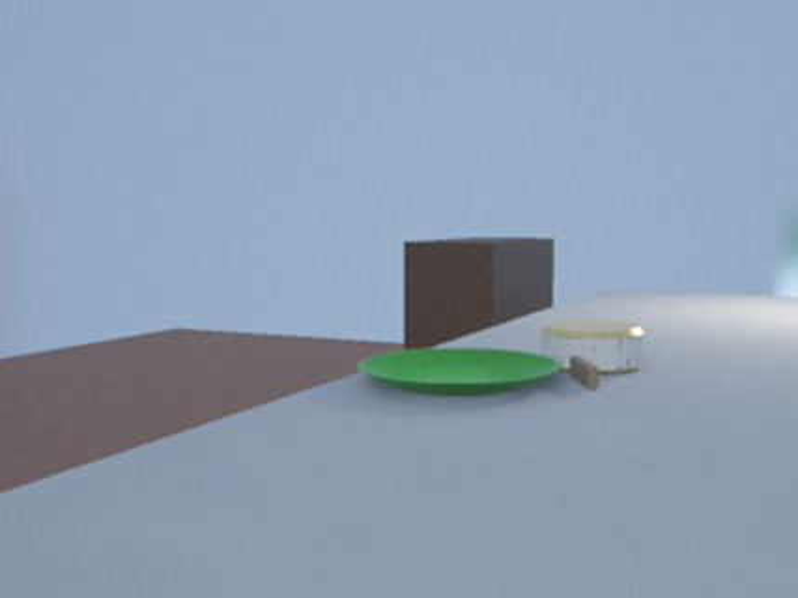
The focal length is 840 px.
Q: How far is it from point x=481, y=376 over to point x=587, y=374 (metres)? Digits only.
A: 0.083
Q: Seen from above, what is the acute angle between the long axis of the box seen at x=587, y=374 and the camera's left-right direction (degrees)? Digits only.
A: 86
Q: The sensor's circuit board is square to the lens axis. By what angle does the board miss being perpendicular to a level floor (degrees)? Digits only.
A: 6
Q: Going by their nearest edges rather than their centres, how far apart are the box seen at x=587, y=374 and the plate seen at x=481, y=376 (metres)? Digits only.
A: 0.012
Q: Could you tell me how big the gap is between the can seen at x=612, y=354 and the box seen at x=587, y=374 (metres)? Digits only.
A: 0.007
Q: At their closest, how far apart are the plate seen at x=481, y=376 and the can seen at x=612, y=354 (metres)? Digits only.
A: 0.012
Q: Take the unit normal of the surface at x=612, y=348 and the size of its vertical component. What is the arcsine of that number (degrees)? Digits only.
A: 0
